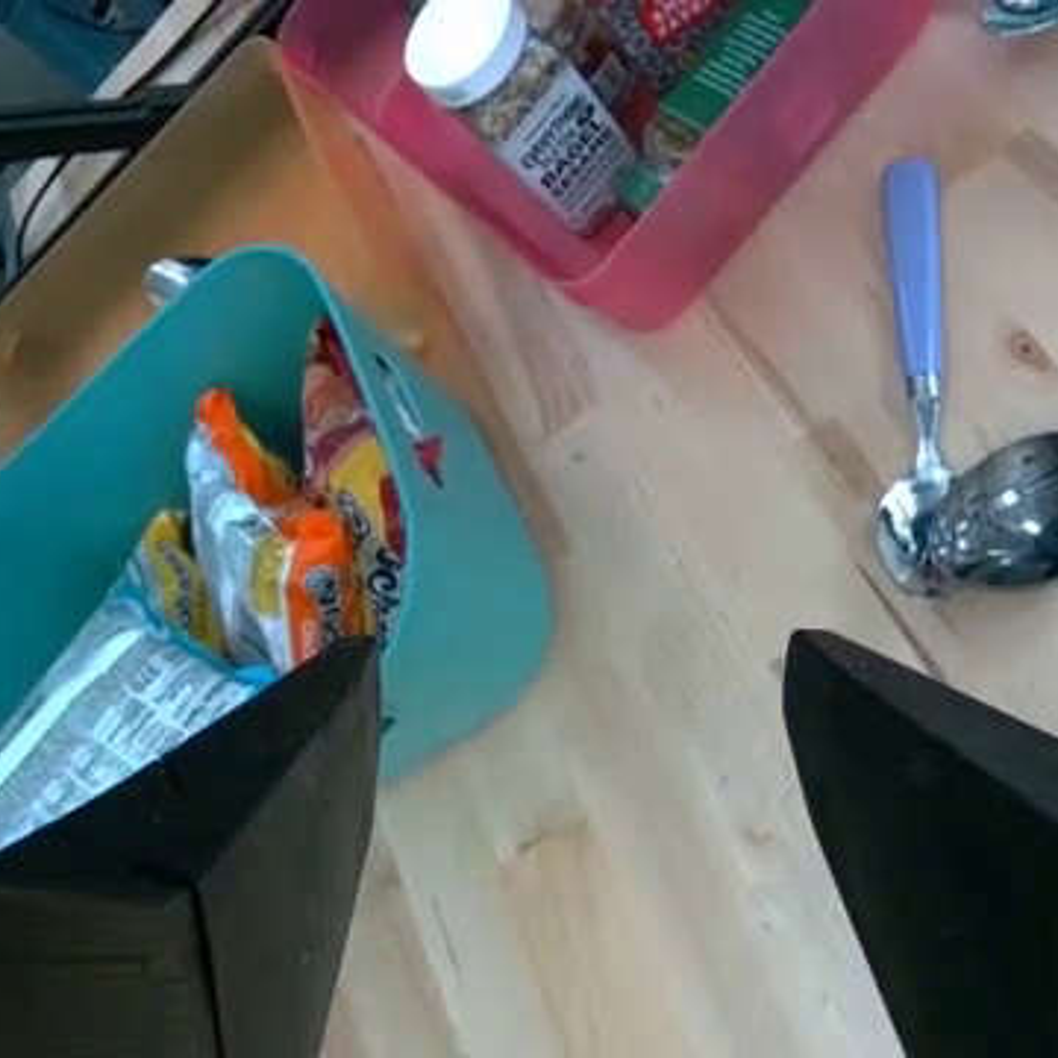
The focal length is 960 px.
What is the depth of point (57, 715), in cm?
36.5
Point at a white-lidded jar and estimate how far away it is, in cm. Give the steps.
Pixel: (495, 74)
Edge pixels: (486, 142), (565, 58)
Span in pixels = sqrt((565 - 486)^2 + (142 - 58)^2) = 115 px
Real span: about 4.0 cm
Distance = focal length * real span / span in pixels = 960 * 4.0 / 115 = 33.4 cm
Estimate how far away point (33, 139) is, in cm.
51.1
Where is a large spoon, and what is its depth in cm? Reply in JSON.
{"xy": [1041, 509], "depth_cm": 28.3}
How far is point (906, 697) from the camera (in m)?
0.089
